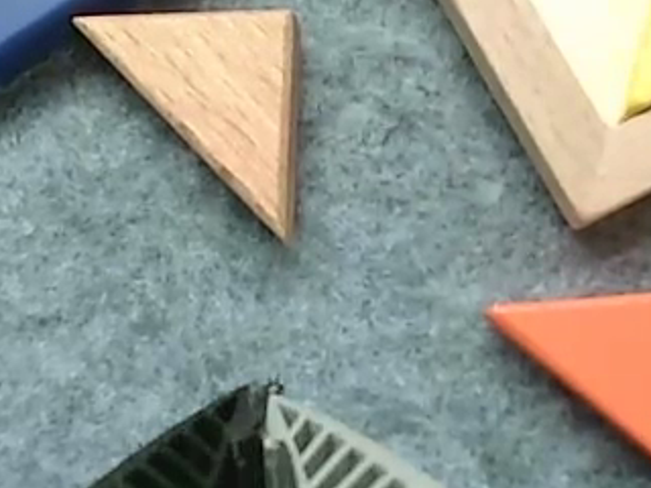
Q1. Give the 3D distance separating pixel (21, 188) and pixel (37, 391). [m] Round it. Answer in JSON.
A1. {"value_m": 0.03}

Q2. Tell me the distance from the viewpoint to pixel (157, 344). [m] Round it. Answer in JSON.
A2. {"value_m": 0.14}

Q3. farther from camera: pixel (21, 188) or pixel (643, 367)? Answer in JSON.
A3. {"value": "pixel (21, 188)"}

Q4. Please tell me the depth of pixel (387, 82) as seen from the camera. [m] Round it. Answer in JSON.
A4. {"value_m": 0.14}

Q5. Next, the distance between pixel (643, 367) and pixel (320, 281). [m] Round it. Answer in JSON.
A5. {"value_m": 0.05}

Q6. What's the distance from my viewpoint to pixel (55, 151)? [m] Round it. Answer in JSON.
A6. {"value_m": 0.15}

